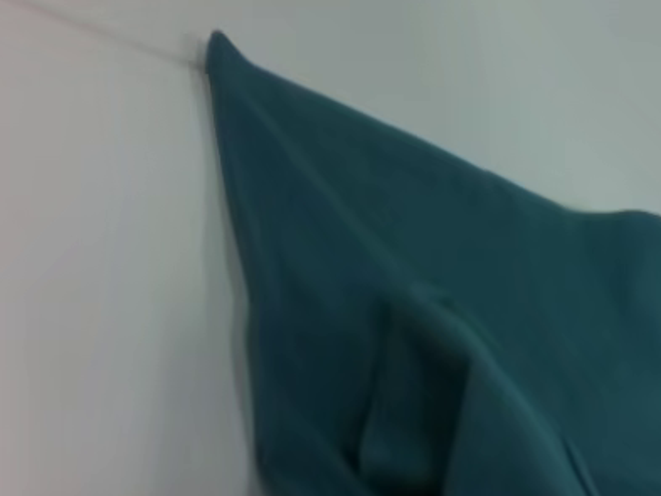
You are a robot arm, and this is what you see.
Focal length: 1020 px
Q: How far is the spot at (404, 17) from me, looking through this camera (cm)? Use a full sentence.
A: The range from the camera to the spot at (404, 17) is 58.3 cm.
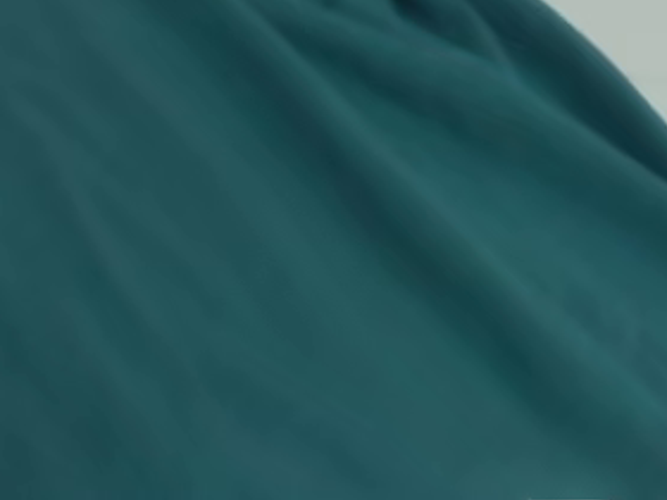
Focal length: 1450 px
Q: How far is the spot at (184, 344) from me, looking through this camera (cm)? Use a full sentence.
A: The range from the camera to the spot at (184, 344) is 30.5 cm.
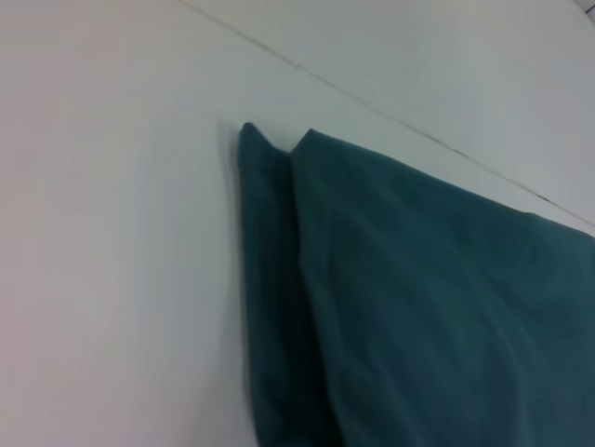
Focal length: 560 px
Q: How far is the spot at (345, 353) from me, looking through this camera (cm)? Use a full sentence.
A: The range from the camera to the spot at (345, 353) is 22.6 cm.
